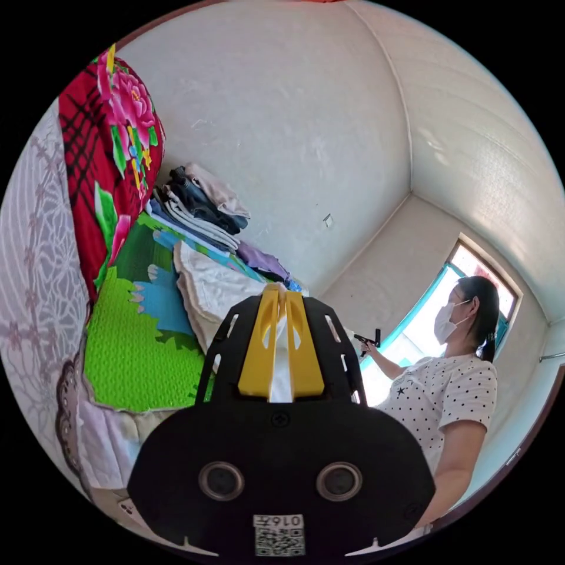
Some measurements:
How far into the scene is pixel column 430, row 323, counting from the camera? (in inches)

Looks like 66.1 in.

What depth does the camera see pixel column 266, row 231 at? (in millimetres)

Estimated at 1215 mm.

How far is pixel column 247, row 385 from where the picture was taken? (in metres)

Approximately 0.061 m.

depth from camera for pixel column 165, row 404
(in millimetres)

Approximately 113 mm.

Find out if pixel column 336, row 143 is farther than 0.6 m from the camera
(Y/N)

Y

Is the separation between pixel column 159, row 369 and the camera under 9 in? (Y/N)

Y

